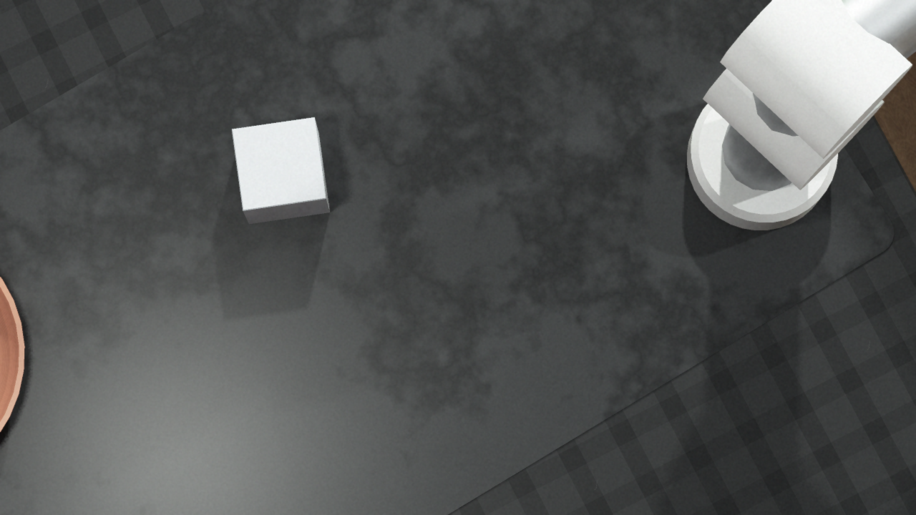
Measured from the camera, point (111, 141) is 1.55 m away.
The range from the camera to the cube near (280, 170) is 1.50 m.
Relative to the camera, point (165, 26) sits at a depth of 1.56 m.
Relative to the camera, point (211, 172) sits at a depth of 1.55 m.
